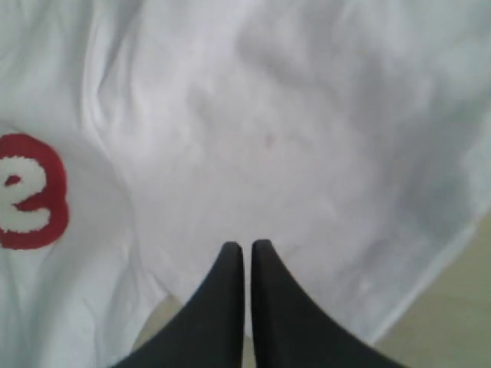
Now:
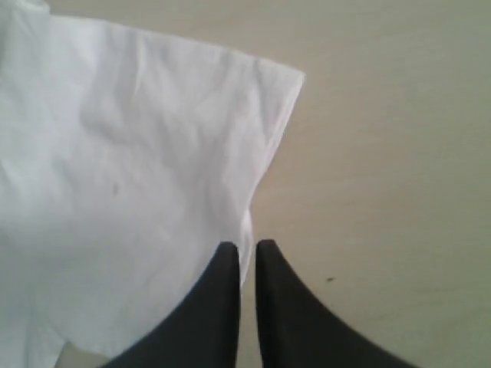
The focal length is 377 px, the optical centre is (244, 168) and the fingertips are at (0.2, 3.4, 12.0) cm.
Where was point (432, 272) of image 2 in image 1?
out of view
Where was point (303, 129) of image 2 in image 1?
out of view
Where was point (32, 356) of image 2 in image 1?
[122, 301]
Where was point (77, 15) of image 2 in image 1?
out of view
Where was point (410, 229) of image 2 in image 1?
out of view
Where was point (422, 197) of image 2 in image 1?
out of view
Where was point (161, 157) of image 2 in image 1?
[349, 112]
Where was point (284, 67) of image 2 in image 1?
out of view
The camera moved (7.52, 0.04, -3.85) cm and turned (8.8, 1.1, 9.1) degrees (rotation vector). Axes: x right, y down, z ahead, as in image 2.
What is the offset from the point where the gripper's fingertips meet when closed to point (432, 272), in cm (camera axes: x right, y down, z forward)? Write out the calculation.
In image 1: out of view, so can't triangulate
Estimated depth ≈ 14.1 cm
Right of the camera ≈ 6.9 cm
Down from the camera ≈ 3.8 cm
Offset = (right, down, depth) − fingertips = (6.9, 3.8, 14.1) − (0.2, 3.4, 12.0) = (6.7, 0.4, 2.1) cm
Is that point where the fingertips would close? no
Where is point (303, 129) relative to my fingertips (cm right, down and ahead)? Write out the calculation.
In image 1: out of view, so can't triangulate
Estimated depth ≈ 15.6 cm
Right of the camera = (x − centre x) × depth / focal length = (303 − 244) × 15.6 / 377 = 2.4 cm
Down from the camera = (y − centre y) × depth / focal length = (129 − 168) × 15.6 / 377 = -1.6 cm
Offset = (right, down, depth) − fingertips = (2.4, -1.6, 15.6) − (0.2, 3.4, 12.0) = (2.2, -5.0, 3.6) cm
Is that point where the fingertips would close? no
